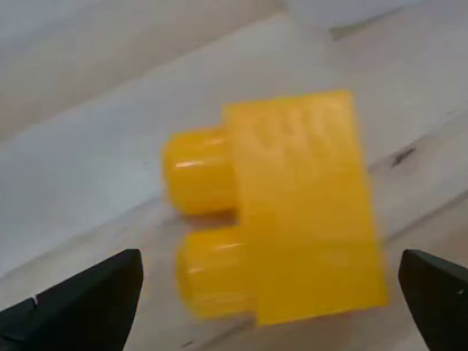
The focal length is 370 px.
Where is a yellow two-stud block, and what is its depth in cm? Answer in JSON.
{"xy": [289, 267], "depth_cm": 10.2}
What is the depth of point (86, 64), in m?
0.14
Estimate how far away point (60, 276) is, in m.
0.13
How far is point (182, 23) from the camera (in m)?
0.14
